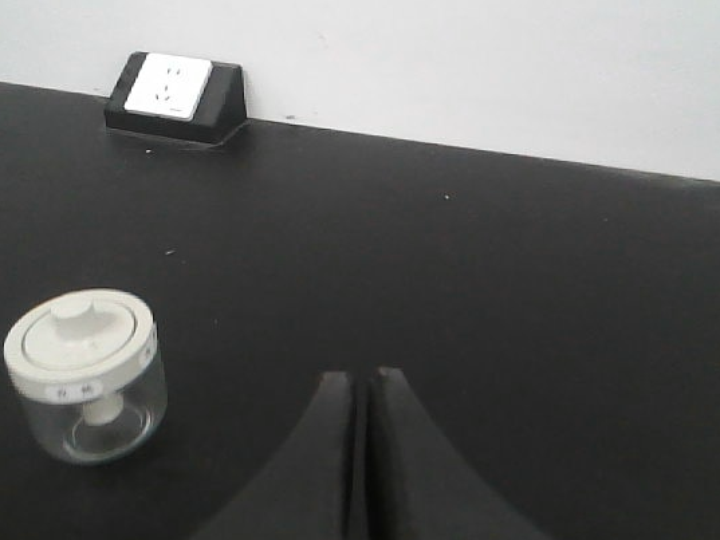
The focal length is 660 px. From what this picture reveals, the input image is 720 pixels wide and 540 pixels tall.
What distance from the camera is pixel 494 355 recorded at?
0.49 m

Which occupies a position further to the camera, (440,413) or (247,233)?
(247,233)

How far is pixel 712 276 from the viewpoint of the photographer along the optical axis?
1.927ft

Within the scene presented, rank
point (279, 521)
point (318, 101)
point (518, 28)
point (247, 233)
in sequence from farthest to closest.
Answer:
1. point (318, 101)
2. point (518, 28)
3. point (247, 233)
4. point (279, 521)

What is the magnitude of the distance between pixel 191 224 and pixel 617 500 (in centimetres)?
43.0

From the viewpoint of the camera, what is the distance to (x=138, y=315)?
15.60 inches

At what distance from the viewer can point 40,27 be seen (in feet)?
2.78

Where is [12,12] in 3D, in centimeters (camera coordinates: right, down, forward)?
(-44.3, -33.0, 84.4)

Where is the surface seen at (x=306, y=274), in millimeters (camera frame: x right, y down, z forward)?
(-46, 4, 571)

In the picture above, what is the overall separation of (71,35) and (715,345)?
2.640 feet

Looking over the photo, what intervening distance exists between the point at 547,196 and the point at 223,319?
372mm

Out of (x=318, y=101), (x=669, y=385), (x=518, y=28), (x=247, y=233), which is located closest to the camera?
(x=669, y=385)

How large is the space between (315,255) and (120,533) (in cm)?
29.1

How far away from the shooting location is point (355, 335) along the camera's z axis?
1.664ft

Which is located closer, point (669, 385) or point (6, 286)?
point (669, 385)

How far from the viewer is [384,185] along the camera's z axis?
70.5 centimetres

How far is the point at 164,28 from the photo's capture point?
805mm

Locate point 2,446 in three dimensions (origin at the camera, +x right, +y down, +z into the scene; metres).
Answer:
(-0.221, 0.109, 0.414)

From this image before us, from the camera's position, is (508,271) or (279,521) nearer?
(279,521)

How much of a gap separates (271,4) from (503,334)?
0.48 meters

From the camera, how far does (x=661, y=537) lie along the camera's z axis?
1.236 feet

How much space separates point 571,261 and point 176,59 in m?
0.53

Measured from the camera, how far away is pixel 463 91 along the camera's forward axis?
0.75 meters
